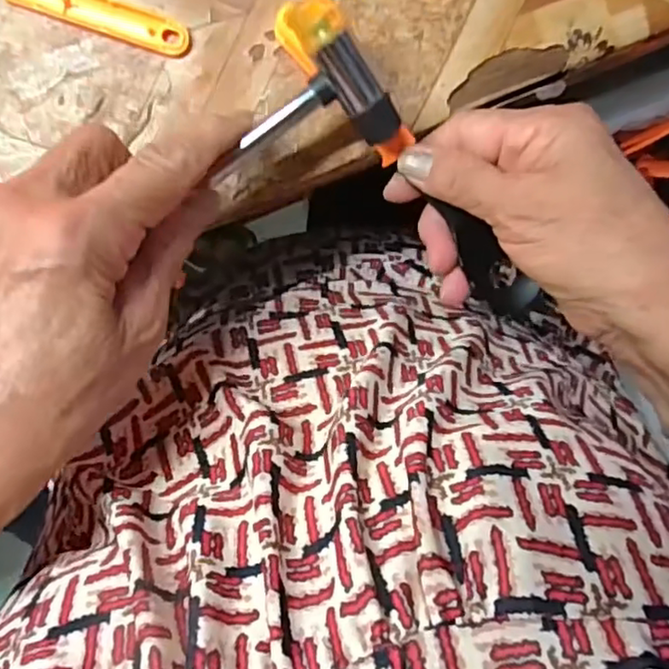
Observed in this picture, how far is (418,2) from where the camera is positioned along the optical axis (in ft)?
0.86

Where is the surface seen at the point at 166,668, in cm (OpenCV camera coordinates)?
(-4.4, 8.8, 17.3)

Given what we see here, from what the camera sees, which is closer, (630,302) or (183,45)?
(630,302)

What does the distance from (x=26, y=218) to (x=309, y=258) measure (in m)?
0.20

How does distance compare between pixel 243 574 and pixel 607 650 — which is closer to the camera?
pixel 607 650

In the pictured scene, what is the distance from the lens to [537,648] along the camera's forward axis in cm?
15.8

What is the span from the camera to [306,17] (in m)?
0.23

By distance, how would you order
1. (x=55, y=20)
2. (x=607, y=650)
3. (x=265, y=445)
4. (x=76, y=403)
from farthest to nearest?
(x=55, y=20) > (x=265, y=445) > (x=76, y=403) > (x=607, y=650)

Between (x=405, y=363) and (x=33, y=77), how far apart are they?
19.8cm

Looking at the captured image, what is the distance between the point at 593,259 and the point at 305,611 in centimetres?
15.4

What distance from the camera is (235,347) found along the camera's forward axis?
28.4cm

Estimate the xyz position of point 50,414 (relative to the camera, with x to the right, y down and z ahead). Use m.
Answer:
(-0.085, 0.023, 0.192)

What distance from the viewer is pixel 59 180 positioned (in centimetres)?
20.5

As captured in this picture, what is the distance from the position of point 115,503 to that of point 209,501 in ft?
0.11

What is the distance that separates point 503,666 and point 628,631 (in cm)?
3.3

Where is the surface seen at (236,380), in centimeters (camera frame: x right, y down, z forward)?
(-4.1, 1.8, 26.7)

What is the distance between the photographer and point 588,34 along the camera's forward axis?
0.27 m

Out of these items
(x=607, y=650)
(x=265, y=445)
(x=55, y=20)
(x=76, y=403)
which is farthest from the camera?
(x=55, y=20)

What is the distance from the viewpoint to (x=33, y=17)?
0.843 ft

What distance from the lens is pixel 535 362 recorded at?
1.001 ft

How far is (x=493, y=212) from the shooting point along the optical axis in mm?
244

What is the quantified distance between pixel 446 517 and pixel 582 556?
0.04 m

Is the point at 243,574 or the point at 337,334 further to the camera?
the point at 337,334
